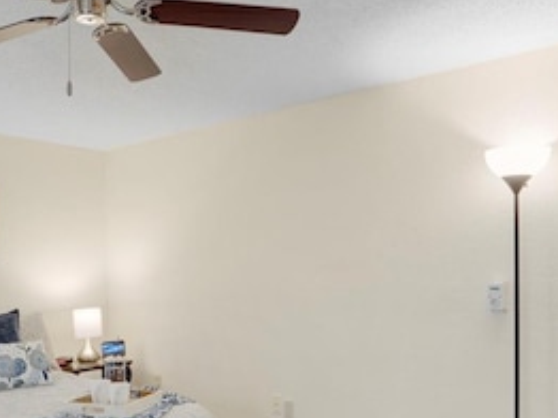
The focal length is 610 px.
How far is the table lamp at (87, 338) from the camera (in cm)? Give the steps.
Edges: (86, 307), (90, 362)
True span ≈ 40.7 cm
Apparent span = √((90 - 86)² + (362 - 307)²) = 55 px
Distance = focal length × true span / apparent span = 610 × 40.7 / 55 = 451.4 cm
